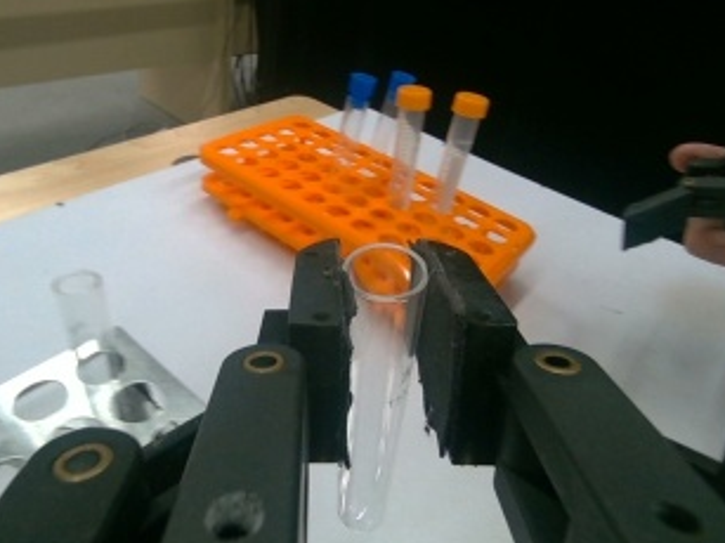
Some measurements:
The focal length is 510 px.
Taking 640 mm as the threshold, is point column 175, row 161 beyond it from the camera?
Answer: no
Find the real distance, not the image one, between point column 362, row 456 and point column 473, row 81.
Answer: 1180 mm
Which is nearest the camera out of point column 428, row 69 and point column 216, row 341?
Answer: point column 216, row 341
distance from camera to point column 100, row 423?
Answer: 170 mm
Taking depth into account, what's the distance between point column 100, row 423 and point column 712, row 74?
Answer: 1022 mm
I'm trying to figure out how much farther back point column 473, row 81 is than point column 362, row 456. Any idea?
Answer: 1057 mm
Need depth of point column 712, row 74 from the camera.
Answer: 866 mm
